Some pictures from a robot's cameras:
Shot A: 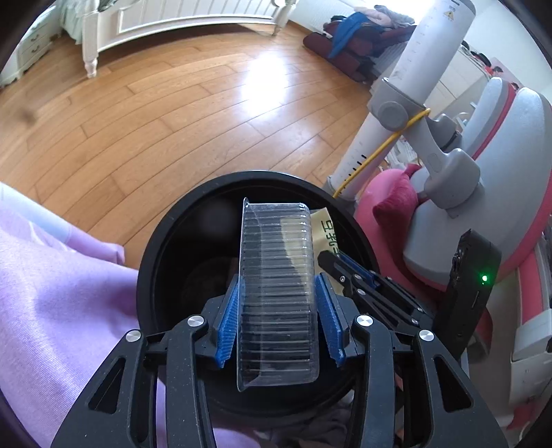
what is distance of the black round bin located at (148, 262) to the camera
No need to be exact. About 15 centimetres.
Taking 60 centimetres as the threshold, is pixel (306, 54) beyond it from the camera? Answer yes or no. Yes
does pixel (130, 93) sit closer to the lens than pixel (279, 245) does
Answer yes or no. No
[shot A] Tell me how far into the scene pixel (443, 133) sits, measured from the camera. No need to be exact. Looks like 32 centimetres.
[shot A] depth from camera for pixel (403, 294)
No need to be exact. It's about 17 centimetres away.
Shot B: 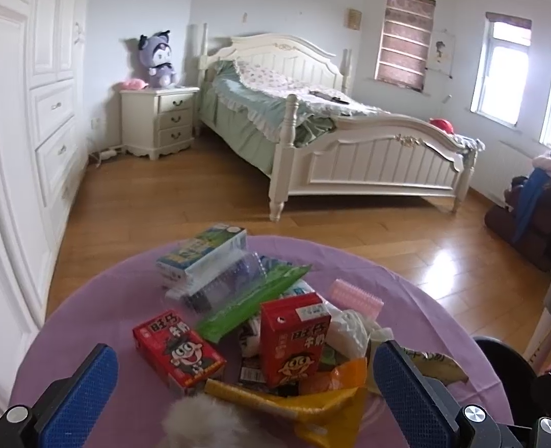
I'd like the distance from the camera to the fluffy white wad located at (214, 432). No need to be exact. 19 centimetres.
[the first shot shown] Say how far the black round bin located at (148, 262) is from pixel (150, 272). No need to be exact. It comes to 1 centimetre.
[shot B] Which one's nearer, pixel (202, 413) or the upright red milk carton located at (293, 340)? The closer one is pixel (202, 413).
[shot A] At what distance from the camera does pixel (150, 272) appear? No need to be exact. It's roughly 15 centimetres from the lens.
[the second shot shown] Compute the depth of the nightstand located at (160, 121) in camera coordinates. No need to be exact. The camera is 244 centimetres from the nightstand located at (160, 121).
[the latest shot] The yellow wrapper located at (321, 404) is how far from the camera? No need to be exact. Depth: 23 centimetres.
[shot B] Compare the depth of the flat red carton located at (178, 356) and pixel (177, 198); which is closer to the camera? The nearer one is the flat red carton located at (178, 356).
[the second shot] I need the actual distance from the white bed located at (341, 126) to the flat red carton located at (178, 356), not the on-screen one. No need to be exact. Roughly 167 centimetres in a straight line.
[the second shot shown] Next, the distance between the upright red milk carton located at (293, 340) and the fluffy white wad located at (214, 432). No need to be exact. Around 10 centimetres.
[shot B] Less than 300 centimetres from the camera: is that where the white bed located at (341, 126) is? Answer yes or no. Yes
